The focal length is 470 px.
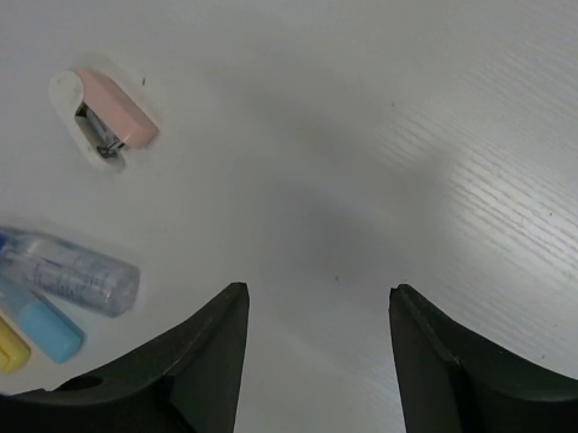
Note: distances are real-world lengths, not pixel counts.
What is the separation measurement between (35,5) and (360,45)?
0.224 m

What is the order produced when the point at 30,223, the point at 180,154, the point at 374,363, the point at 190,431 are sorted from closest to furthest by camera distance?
the point at 190,431, the point at 374,363, the point at 180,154, the point at 30,223

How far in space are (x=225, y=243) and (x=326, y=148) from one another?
89 mm

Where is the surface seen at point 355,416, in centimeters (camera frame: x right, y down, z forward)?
(4.2, 12.7, 29.1)

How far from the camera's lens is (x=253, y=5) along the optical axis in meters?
0.287

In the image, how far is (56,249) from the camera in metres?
0.326

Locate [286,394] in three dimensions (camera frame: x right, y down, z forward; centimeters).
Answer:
(-0.2, 11.6, 30.3)

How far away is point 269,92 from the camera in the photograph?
288mm

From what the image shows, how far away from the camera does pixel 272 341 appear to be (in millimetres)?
302

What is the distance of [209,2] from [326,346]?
0.225 m

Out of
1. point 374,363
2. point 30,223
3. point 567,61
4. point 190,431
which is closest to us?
point 190,431

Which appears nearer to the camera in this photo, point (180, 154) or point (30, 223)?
point (180, 154)

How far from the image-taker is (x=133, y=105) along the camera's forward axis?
0.307 meters

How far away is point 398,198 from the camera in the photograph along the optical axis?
27.2 centimetres

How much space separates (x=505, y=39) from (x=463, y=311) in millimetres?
154

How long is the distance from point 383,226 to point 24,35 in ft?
0.903

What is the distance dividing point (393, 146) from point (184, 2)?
158 millimetres

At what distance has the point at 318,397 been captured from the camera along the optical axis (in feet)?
0.974

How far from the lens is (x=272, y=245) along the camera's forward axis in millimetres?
296

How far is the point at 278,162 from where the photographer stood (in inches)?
11.43

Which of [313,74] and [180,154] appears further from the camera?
[180,154]

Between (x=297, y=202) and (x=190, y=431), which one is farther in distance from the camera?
(x=297, y=202)

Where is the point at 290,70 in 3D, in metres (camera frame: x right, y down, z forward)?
(0.001, -0.087, 0.284)
